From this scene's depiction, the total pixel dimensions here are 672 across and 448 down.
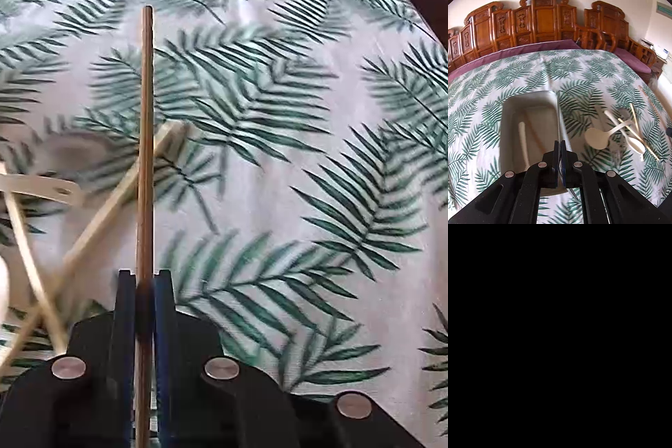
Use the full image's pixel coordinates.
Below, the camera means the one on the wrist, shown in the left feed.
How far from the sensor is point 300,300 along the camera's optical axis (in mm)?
199

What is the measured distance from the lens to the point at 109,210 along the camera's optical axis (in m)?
0.220

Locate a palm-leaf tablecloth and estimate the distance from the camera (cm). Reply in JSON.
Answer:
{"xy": [319, 198], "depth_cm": 23.3}

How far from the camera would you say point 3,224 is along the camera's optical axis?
216 millimetres

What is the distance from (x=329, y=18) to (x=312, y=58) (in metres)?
0.075

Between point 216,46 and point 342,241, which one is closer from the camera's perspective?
point 342,241

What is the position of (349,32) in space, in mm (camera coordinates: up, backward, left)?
(163, -336, -116)

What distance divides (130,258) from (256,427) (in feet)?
0.490

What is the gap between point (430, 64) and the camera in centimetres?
31.6

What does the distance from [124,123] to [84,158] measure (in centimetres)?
3.7

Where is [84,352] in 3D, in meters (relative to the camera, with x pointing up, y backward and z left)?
(-0.029, -0.087, 0.029)

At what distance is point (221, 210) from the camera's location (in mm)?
227

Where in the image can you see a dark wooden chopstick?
[146, 128]

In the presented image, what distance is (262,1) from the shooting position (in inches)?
14.26

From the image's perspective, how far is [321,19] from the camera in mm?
346

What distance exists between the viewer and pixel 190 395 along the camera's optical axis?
0.080 m

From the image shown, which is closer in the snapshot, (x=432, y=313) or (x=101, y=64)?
(x=432, y=313)

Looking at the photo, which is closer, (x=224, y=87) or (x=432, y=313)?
(x=432, y=313)

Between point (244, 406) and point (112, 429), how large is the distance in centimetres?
2.5
